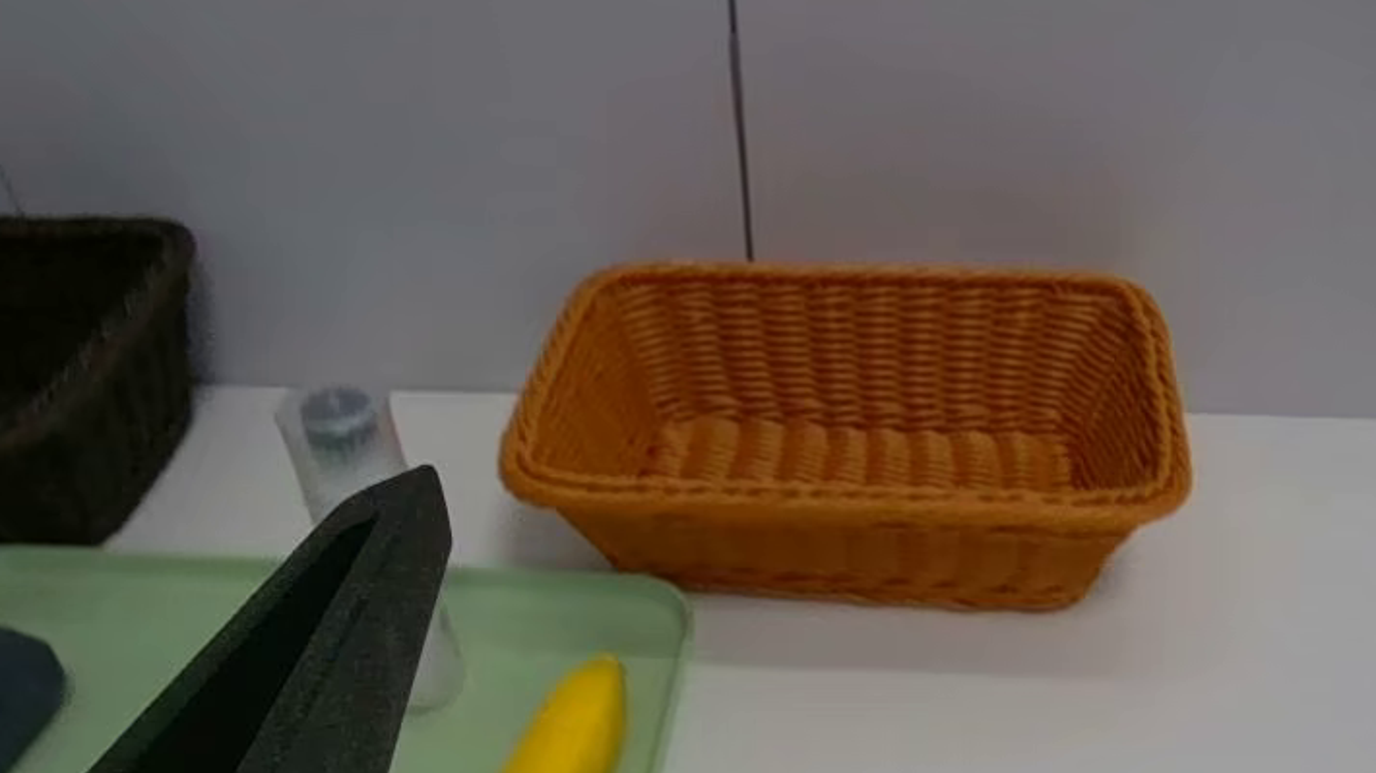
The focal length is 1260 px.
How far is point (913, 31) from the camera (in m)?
0.57
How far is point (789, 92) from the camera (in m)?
0.59
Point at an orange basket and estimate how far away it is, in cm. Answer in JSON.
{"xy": [851, 432], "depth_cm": 67.4}
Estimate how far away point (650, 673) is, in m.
0.55
